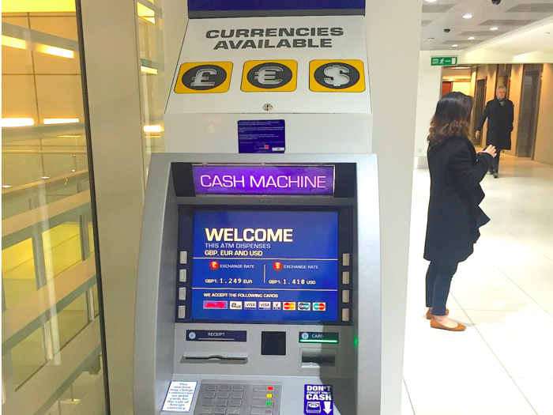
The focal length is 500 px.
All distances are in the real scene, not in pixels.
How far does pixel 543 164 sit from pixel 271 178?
43.2 ft

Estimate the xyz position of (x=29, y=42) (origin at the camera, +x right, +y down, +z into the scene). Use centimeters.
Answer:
(-76, -51, 154)

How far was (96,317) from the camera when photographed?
196 cm

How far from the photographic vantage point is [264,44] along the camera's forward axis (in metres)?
1.50

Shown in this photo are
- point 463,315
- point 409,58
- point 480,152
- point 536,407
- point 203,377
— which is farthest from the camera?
point 463,315

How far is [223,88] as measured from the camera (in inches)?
55.6

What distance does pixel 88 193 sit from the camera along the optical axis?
6.16 feet

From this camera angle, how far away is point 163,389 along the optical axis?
4.24ft

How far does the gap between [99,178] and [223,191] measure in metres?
0.72

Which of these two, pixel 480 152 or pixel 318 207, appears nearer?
pixel 318 207

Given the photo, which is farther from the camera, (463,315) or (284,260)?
(463,315)

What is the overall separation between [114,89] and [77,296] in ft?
2.53

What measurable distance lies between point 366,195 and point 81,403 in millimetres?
1381

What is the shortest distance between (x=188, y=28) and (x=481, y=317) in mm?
3273

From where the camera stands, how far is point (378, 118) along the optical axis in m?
1.85

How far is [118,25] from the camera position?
1.76 m

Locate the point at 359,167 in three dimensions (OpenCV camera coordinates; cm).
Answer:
(21, -10, 128)

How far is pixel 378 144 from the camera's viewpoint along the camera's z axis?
6.09 ft

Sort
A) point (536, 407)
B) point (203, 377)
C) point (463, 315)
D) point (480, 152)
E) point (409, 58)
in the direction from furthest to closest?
point (463, 315) → point (480, 152) → point (536, 407) → point (409, 58) → point (203, 377)

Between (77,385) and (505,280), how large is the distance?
3960 millimetres

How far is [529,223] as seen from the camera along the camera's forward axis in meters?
6.53

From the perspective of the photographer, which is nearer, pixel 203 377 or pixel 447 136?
pixel 203 377

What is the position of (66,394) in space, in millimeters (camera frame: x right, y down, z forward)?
(-758, 674, 1793)
